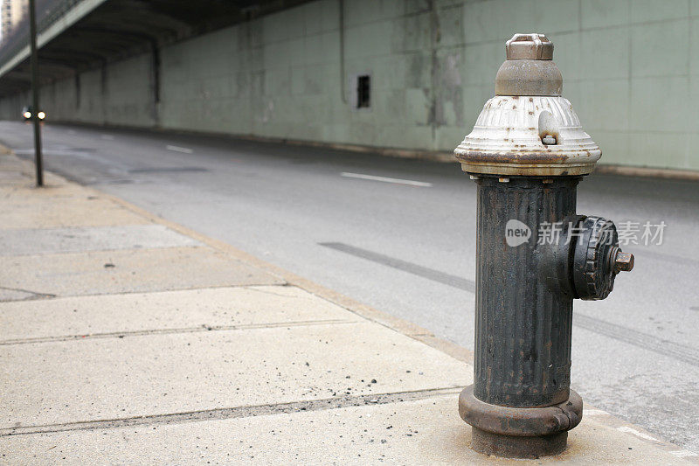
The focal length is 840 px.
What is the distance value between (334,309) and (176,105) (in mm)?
37415

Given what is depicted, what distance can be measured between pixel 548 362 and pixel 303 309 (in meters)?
2.73

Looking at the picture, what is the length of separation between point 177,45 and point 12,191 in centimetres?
2834

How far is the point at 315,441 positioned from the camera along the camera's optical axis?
3334mm

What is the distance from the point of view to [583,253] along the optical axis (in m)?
2.99

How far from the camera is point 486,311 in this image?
123 inches

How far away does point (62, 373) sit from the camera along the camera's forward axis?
4.24 meters

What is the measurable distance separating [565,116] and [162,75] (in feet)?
140

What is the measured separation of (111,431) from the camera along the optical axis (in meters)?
3.48

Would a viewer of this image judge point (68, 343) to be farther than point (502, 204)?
Yes

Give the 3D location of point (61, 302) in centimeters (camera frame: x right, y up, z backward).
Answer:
(-203, -49, -591)

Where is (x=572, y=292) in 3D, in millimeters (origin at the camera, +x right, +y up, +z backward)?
(814, -217, -3049)

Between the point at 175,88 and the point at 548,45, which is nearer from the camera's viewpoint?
the point at 548,45

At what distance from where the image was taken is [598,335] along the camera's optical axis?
17.3ft

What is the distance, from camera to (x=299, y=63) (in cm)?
2864

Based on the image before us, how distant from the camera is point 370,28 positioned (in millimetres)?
24266

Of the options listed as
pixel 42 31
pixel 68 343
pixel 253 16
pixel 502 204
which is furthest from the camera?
pixel 42 31

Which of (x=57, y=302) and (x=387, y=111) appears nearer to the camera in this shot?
(x=57, y=302)

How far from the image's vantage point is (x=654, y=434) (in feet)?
11.6

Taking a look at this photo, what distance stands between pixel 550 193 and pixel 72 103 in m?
71.8

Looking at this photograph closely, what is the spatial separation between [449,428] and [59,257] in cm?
535

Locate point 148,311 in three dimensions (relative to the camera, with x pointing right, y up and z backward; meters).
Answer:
(-1.35, -0.53, -5.60)

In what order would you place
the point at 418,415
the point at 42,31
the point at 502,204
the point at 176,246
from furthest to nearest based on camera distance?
1. the point at 42,31
2. the point at 176,246
3. the point at 418,415
4. the point at 502,204
